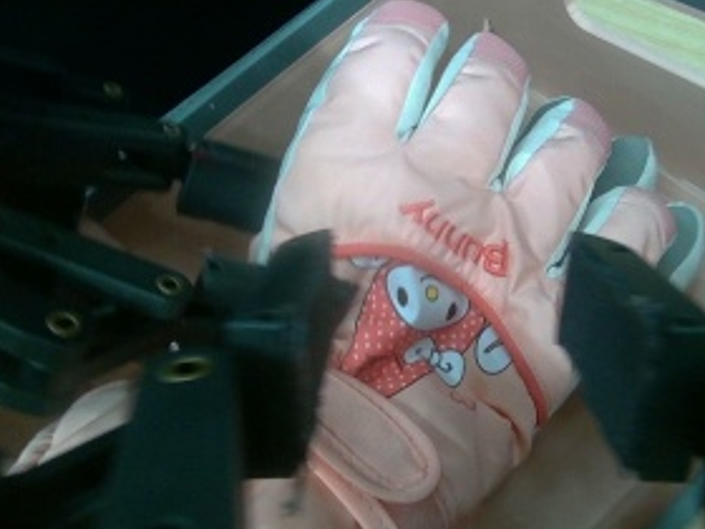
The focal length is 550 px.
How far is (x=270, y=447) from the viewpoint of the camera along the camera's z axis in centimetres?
7.4

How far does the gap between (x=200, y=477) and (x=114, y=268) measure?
4.9cm

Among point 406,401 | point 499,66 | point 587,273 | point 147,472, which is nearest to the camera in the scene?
point 147,472

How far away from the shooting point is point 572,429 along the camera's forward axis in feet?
0.606

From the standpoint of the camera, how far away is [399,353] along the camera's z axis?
0.120m

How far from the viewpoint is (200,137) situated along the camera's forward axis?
21.1 cm

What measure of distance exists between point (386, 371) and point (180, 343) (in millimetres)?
42

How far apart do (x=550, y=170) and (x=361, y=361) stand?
0.236 feet

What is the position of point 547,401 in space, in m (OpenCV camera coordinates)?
(0.043, 0.030, 0.118)

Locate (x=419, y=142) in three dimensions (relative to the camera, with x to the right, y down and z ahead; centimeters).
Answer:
(1.8, -3.2, 14.1)

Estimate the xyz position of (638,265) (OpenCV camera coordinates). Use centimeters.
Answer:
(4.6, 0.0, 8.4)

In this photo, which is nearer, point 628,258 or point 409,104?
point 628,258

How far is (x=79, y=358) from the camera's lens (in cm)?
7.8

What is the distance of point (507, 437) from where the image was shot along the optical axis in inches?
4.50

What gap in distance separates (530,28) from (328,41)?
0.087 metres

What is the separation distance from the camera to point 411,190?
125 mm

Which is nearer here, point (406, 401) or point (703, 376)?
point (703, 376)

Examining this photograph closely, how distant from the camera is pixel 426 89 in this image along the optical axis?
0.152 meters

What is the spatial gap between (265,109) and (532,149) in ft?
0.375

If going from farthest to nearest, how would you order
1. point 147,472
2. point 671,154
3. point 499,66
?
point 671,154 > point 499,66 > point 147,472

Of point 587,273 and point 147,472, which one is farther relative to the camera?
point 587,273

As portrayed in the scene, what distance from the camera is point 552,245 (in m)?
0.133
